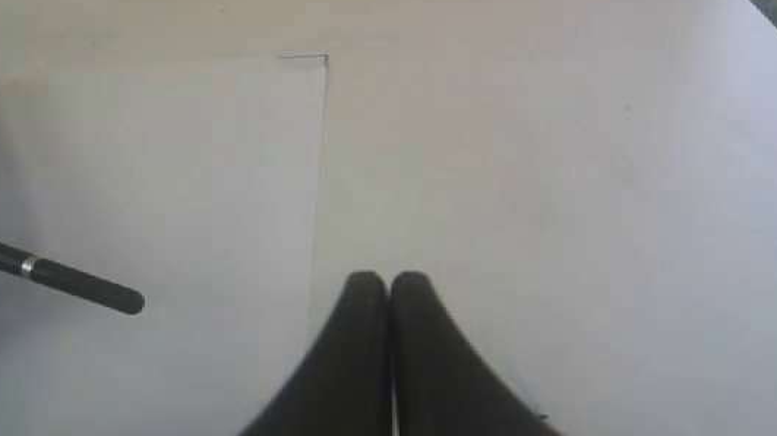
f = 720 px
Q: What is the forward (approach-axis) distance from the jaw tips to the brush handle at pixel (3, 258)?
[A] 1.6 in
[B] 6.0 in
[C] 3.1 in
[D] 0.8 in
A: [B]
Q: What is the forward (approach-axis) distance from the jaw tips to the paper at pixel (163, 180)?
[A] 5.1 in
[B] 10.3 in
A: [B]
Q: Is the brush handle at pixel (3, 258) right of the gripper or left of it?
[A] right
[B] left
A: [B]
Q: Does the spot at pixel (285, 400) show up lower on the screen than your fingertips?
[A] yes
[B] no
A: [A]
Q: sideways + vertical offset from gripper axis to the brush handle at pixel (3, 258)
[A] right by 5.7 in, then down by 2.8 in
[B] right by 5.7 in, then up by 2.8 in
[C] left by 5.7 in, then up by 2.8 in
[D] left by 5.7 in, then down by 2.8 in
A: [D]
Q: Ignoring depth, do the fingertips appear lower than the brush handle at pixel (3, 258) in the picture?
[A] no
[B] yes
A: [B]
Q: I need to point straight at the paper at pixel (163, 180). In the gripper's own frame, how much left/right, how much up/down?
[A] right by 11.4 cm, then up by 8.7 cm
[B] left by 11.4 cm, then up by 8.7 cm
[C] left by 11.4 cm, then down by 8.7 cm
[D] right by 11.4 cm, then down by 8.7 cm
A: [C]
